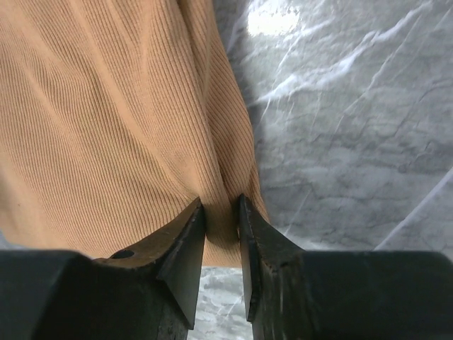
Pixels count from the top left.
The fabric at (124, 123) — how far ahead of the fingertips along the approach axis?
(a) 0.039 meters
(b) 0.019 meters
(a)
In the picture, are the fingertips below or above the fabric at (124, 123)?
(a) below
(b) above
(a)
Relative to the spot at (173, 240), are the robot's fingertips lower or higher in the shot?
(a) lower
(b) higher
(b)
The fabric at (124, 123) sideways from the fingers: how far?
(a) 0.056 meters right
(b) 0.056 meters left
(b)
